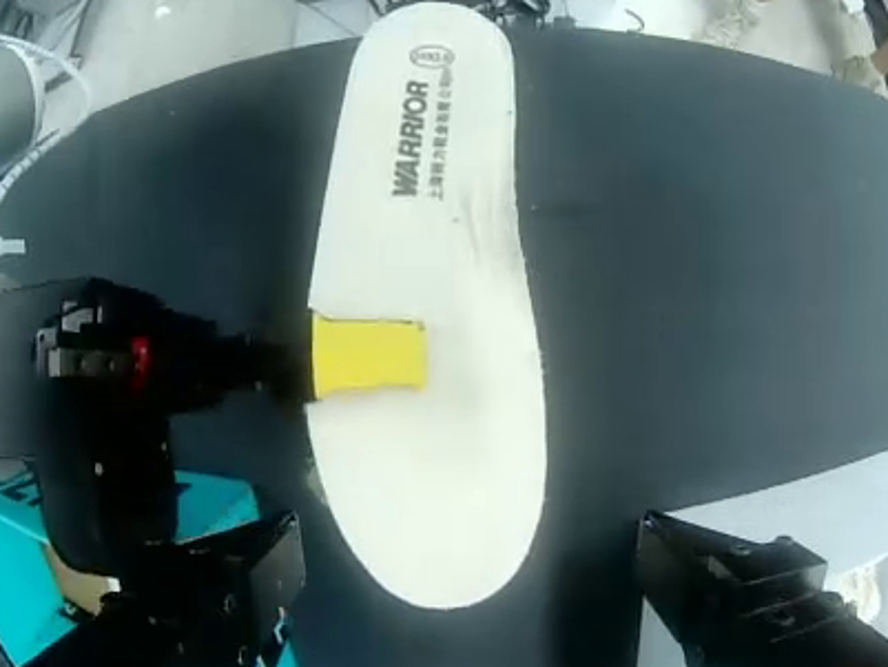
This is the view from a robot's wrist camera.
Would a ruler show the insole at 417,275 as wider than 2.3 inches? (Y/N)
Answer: Y
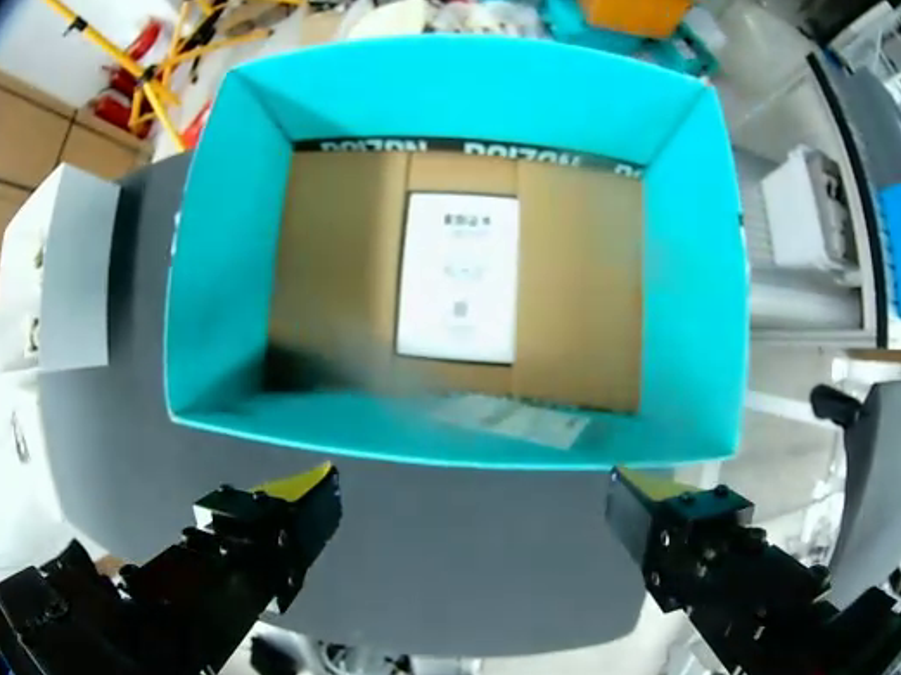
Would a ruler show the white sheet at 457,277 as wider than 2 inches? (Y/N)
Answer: Y
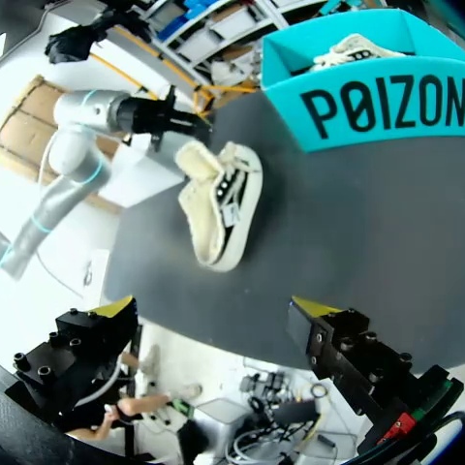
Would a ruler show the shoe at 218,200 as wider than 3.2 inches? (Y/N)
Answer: Y
